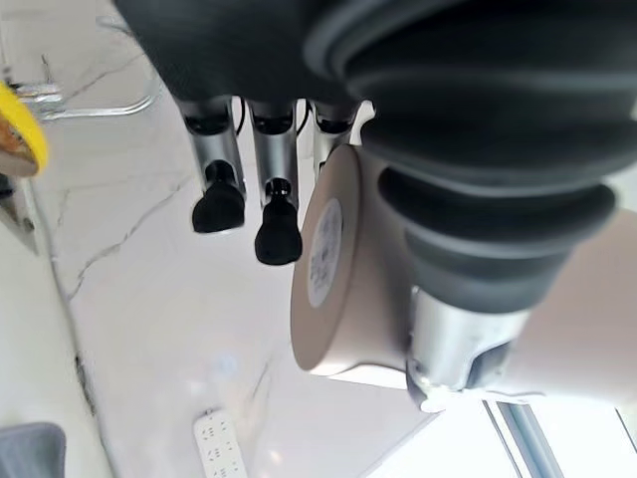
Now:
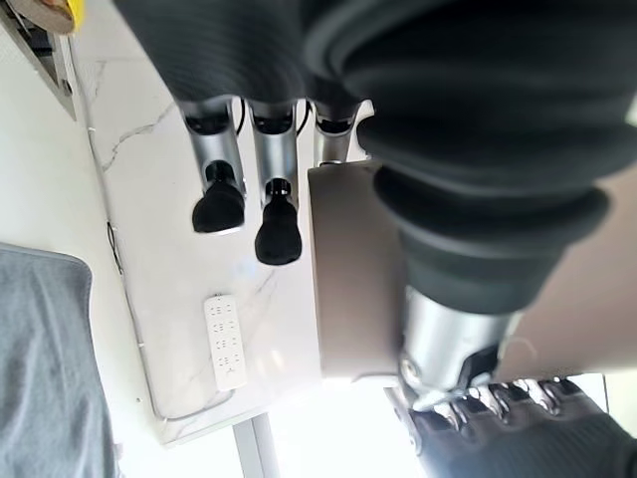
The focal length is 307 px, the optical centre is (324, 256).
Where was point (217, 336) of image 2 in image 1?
[214, 466]
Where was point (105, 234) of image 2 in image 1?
[72, 373]
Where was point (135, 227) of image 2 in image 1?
[107, 355]
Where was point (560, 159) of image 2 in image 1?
on the gripper
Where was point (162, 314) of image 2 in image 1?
[146, 452]
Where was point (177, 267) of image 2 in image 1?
[158, 390]
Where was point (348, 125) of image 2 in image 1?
on the gripper
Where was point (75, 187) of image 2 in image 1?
[40, 326]
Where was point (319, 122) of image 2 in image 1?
on the gripper
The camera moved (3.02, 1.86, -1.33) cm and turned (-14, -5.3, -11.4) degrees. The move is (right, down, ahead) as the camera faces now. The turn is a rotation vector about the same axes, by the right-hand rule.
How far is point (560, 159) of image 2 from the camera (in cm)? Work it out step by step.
In image 1: it moves with the camera, so can't triangulate
Depth ≈ 5.2 cm
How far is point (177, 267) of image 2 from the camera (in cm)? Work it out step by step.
In image 1: (158, 390)
Lens distortion: small
Corrected for the turn = (158, 390) rotated by (14, 5.3, 11.4) degrees = (188, 276)
Disparity in x = 188 - 177 = 11 px
Pixels from centre = 188 - 324 = -136 px
Depth = (focal length × move right - pixels from centre × move ahead) / disparity = (307 × 3.02 - (-136) × (-1.33)) / 11 = (927.14 - 180.88) / 11 = 746.26 / 11 = 67.8 cm
